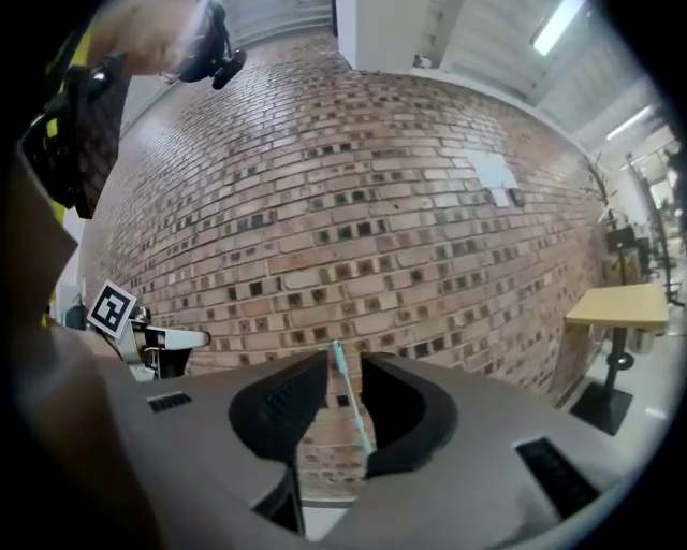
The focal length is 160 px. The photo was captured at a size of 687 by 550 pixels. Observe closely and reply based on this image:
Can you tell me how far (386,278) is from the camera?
0.494 metres

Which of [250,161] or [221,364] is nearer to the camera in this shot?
[221,364]

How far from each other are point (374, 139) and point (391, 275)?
1.853 ft

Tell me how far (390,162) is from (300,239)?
446 mm

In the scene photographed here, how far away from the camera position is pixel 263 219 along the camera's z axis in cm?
53.1

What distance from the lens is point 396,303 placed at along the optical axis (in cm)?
48.4

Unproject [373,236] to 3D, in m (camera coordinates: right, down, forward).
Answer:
(0.093, -0.116, 0.511)

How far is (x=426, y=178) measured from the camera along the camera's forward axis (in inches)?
20.73

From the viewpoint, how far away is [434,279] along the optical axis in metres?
0.487

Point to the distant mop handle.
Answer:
[350, 395]

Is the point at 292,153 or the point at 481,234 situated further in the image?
the point at 292,153

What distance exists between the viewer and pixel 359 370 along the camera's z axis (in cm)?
46.7

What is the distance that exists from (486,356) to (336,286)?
61.9 cm

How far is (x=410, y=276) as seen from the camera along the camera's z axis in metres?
0.491

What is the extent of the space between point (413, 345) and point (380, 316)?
148 millimetres

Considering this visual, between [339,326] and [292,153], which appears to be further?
[292,153]

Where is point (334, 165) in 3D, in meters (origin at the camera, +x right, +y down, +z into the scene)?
(-0.037, -0.401, 0.543)

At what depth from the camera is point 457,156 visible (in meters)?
0.536
